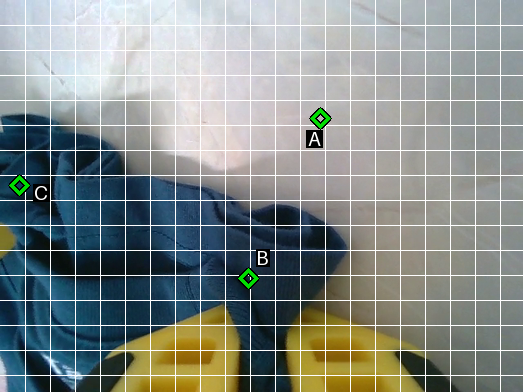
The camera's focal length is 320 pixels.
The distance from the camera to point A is 73 mm.
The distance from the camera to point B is 75 mm.
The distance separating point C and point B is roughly 109 mm.
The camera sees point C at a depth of 127 mm.
